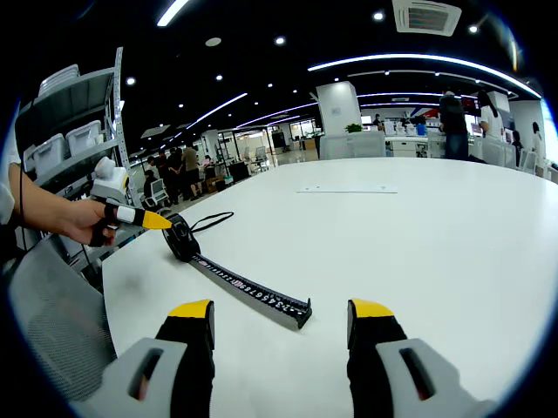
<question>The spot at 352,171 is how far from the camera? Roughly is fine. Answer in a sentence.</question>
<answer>Its depth is about 68cm.</answer>
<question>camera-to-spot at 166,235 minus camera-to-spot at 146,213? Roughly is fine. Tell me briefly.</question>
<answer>Estimated 8cm.</answer>
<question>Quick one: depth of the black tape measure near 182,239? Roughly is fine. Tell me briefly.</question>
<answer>30cm from the camera.</answer>
